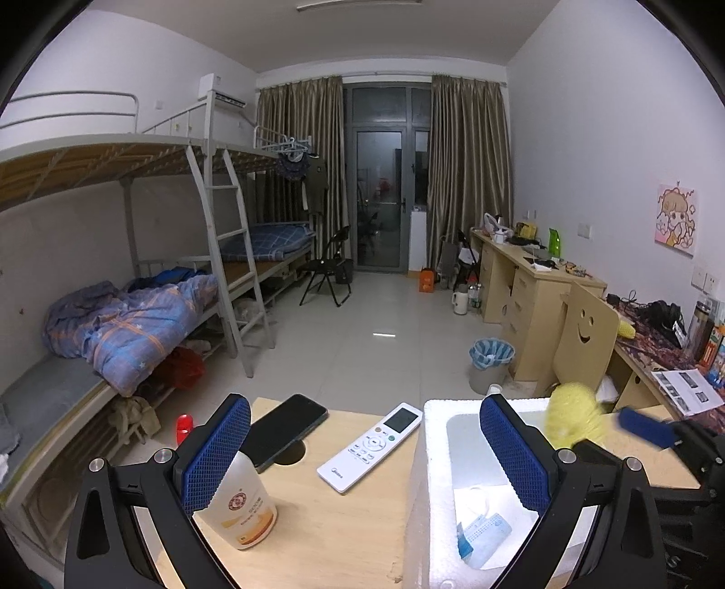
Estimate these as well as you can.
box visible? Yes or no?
Yes.
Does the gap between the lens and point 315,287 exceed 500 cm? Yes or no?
No.
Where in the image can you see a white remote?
372,446
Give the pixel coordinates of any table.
354,530
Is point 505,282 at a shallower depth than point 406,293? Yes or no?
Yes.
